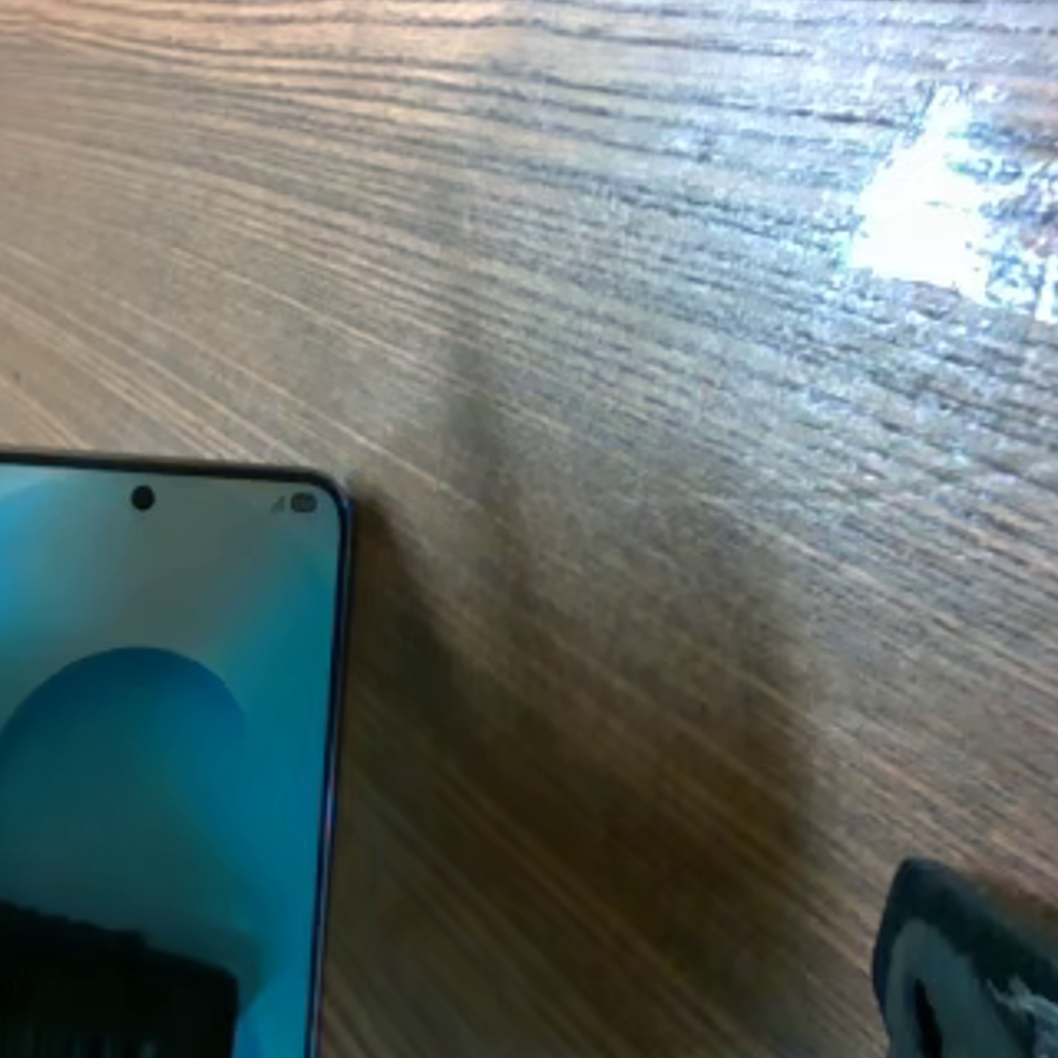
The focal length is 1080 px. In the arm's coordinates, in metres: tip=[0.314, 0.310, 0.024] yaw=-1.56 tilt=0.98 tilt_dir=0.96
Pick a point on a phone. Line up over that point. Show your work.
Phone: pixel (100, 596)
Where the gripper would land: (654, 842)
Gap right in the image ~ -0.058 m
Gap up in the image ~ 0.028 m
Image right, in the arm's axes = (cos(yaw), sin(yaw)) = (cos(-1.56), sin(-1.56)) = (0.011, -1.000)
Image up, in the arm's axes = (-sin(yaw), cos(yaw)) = (1.000, 0.011)
Move = gap right * image right + gap up * image up = -0.058 * (0.011, -1.000) + 0.028 * (1.000, 0.011) = (0.027, 0.058) m
Target = tip + move = (0.314, 0.310) + (0.027, 0.058) = (0.341, 0.368) m
Distance to move = sqrt(0.027**2 + 0.058**2) = 0.064 m
Already lined up (within 0.02 m)? 0.064 >= 0.02, so no
